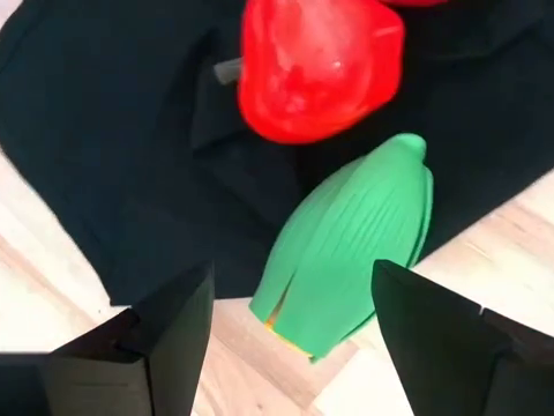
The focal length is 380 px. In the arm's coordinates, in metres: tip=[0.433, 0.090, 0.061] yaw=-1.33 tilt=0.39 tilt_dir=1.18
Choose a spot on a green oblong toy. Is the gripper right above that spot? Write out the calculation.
Green oblong toy: pixel (346, 245)
Spot straight below the gripper: (311, 259)
Gap right in the image ≈ 0.011 m
Gap up in the image ≈ 0.006 m
Image right, in the arm's axes = (cos(yaw), sin(yaw)) = (cos(-1.33), sin(-1.33)) = (0.238, -0.971)
Image up, in the arm's axes = (-sin(yaw), cos(yaw)) = (0.971, 0.238)
Move = gap right × image right + gap up × image up = 0.011 × (0.238, -0.971) + 0.006 × (0.971, 0.238) = (0.008, -0.009) m
Goal = tip + move = (0.433, 0.090) + (0.008, -0.009) = (0.441, 0.081) m
Length of the move = √(0.008² + (-0.009)²) = 0.012 m
Lined up (within 0.02 m)? 0.012 < 0.02, so yes
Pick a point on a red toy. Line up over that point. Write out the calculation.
Red toy: pixel (319, 60)
Spot straight below the gripper: (311, 259)
Gap right in the image ≈ 0.001 m
Gap up in the image ≈ 0.065 m
Image right, in the arm's axes = (cos(yaw), sin(yaw)) = (cos(-1.33), sin(-1.33)) = (0.238, -0.971)
Image up, in the arm's axes = (-sin(yaw), cos(yaw)) = (0.971, 0.238)
Move = gap right × image right + gap up × image up = 0.001 × (0.238, -0.971) + 0.065 × (0.971, 0.238) = (0.063, 0.014) m
Goal = tip + move = (0.433, 0.090) + (0.063, 0.014) = (0.496, 0.104) m
Length of the move = √(0.063² + 0.014²) = 0.065 m
Lined up before moving (within 0.02 m)? 0.065 ≥ 0.02, so no
